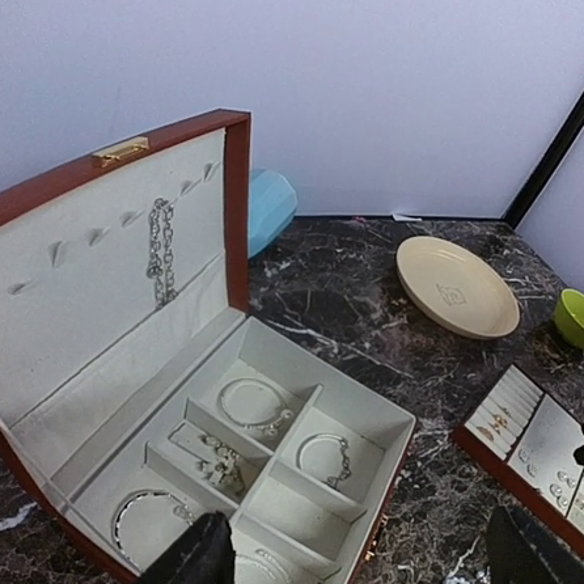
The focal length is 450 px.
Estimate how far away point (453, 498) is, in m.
0.39
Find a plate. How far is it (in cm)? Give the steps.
Position in the image: (448, 282)
Opposite edges: (399, 250), (515, 328)
Apparent size = sqrt((515 - 399)^2 + (328 - 250)^2) = 140 px
Actual size ≈ 19.6 cm
Depth = focal length * actual size / apparent size = 450 * 19.6 / 140 = 63.0 cm
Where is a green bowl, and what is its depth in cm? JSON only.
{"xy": [570, 317], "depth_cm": 63.8}
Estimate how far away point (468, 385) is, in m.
0.51
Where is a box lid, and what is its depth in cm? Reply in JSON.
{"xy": [55, 330], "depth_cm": 20.1}
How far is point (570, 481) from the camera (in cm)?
42.2
